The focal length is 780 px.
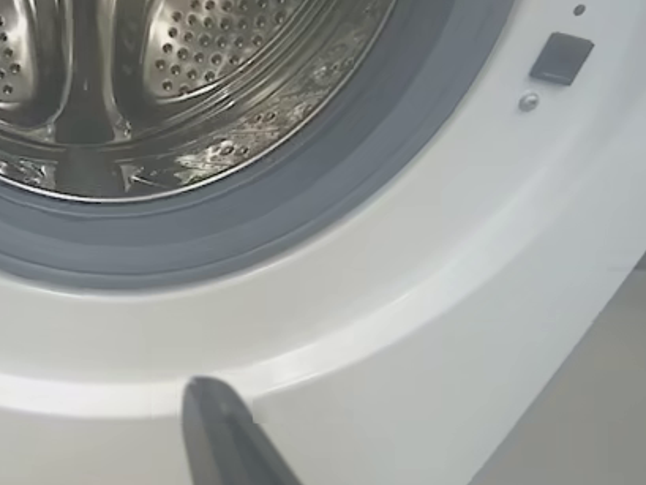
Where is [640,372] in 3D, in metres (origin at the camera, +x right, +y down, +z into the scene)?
(0.387, 0.167, 1.176)

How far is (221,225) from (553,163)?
0.159 metres

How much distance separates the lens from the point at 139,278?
405 mm

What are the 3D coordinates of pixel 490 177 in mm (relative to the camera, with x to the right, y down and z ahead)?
(77, -32, 431)

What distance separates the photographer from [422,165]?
417mm

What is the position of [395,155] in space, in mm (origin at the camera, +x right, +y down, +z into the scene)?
(32, -42, 408)

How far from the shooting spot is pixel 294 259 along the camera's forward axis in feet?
1.409

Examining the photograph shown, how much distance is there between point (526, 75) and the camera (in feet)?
1.323

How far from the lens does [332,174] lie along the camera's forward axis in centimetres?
40.5

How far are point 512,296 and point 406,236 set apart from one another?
68 mm

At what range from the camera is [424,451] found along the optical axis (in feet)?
1.710

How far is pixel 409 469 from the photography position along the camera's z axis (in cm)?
52.8

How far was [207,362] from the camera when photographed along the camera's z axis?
0.451m

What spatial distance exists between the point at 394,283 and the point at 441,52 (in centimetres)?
12.6

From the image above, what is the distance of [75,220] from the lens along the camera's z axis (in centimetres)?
39.7

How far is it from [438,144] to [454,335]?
113mm

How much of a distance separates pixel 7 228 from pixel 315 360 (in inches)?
7.36

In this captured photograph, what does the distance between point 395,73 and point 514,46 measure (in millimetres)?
50
